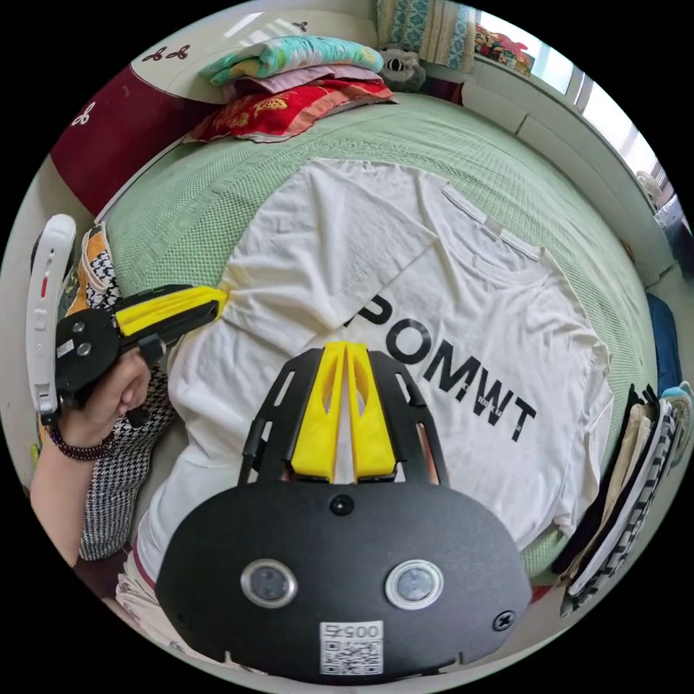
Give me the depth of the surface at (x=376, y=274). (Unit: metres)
About 0.197 metres from the camera.
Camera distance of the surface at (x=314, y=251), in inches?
Close to 8.0 inches.
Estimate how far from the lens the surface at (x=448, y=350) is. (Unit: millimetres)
About 183 millimetres from the camera.
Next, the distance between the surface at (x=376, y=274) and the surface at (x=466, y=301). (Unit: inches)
About 4.0 inches.
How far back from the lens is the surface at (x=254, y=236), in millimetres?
Its depth is about 204 millimetres.
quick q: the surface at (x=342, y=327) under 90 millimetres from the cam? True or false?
false
